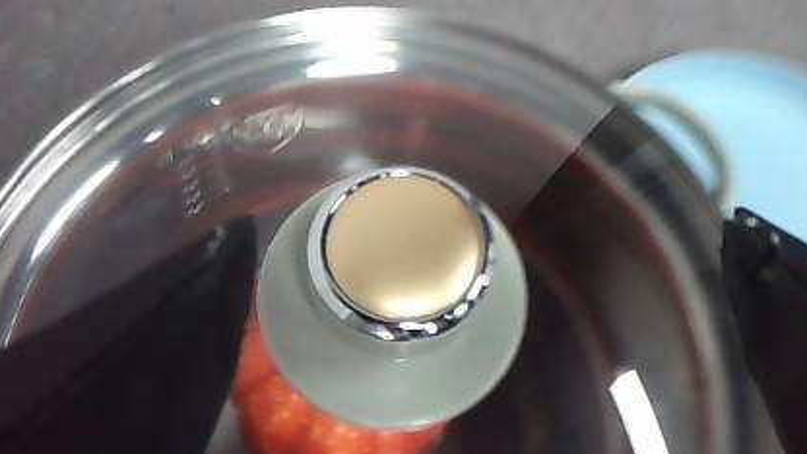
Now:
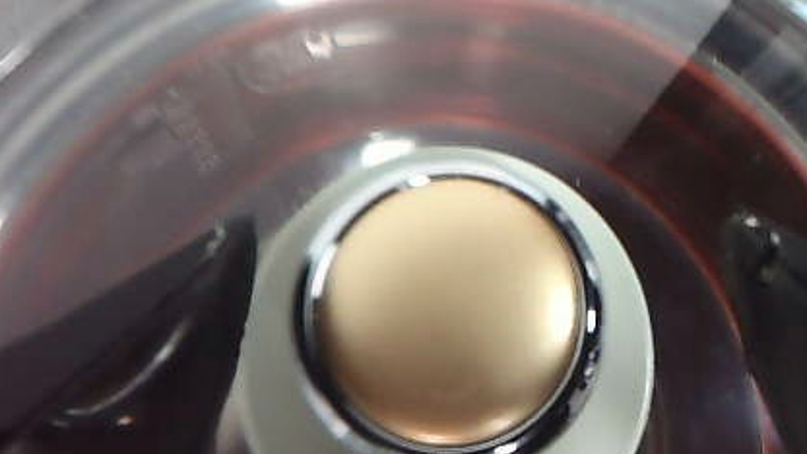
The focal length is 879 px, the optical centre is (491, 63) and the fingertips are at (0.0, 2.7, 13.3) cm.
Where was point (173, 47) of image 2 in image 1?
[190, 111]
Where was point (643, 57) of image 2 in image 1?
[540, 148]
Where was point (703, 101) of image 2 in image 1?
[584, 186]
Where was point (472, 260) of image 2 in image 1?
[422, 221]
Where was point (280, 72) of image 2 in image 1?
[261, 138]
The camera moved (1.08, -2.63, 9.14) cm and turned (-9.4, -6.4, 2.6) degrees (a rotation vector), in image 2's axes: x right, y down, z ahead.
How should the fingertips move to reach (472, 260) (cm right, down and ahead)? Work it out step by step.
Same point in image 1: (422, 221)
Lens distortion: small
With the camera's turn undone = (422, 221) rotated by (9.4, 6.4, -2.6) degrees = (525, 76)
Parallax in y = 76 - 260 = -184 px
Pixels from centre = 76 - 63 = 13 px
Depth = (focal length * move down - pixels from centre * move ahead) / parallax = (879 * (-2.63) - 13 * 9.14) / (-184) = (-2311.77 - 118.82) / (-184) = -2430.59 / (-184) = 13.2 cm
Right of the camera = (x - centre x) * depth / focal length = (472 - 491) * 13.2 / 879 = -0.3 cm
Down from the camera = (y - centre y) * depth / focal length = (260 - 63) * 13.2 / 879 = 3.0 cm
Offset = (right, down, depth) - fingertips = (-0.3, 3.0, 13.2) - (0.0, 2.7, 13.3) = (-0.3, 0.3, -0.1) cm
Would closing now pinch that exact spot? yes
